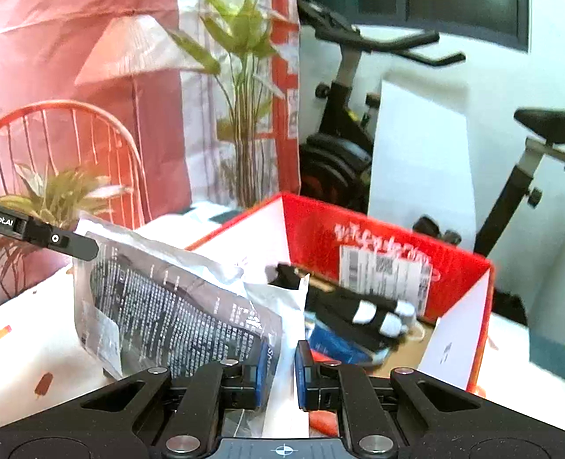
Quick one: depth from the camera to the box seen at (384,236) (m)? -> about 0.406m
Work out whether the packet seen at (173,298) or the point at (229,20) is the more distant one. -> the point at (229,20)
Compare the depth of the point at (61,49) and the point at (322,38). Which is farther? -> the point at (322,38)
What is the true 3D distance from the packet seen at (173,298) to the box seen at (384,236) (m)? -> about 0.303m
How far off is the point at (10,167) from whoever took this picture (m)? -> about 0.398m
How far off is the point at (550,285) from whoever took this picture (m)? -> about 0.861m
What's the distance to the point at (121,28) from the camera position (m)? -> about 0.470m
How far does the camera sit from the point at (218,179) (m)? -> about 0.807m
